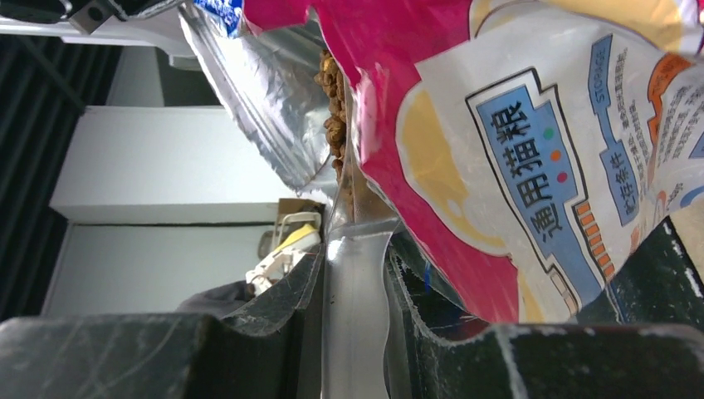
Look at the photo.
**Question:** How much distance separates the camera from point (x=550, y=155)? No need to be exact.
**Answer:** about 12 centimetres

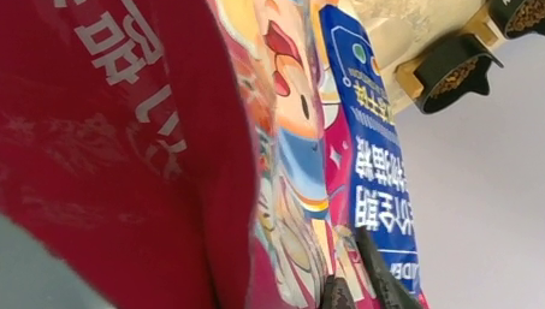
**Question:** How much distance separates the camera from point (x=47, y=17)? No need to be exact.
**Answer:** about 12 centimetres

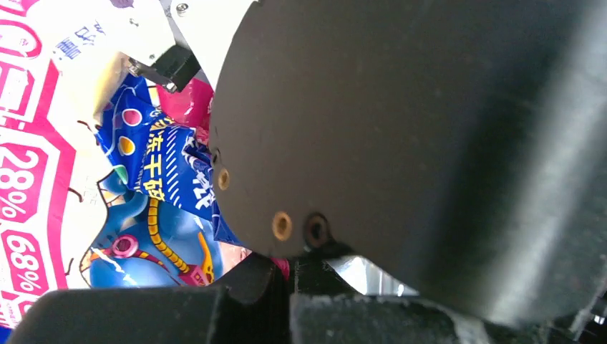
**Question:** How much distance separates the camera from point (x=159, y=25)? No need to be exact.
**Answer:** about 13 centimetres

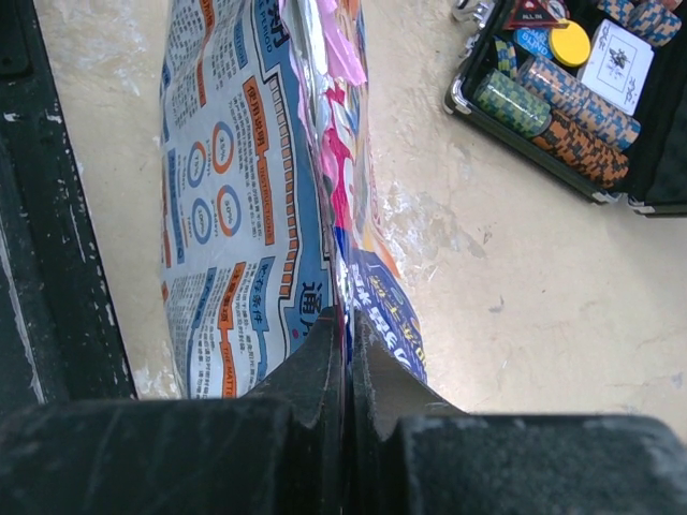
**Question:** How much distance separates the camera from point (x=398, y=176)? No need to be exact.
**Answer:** about 45 centimetres

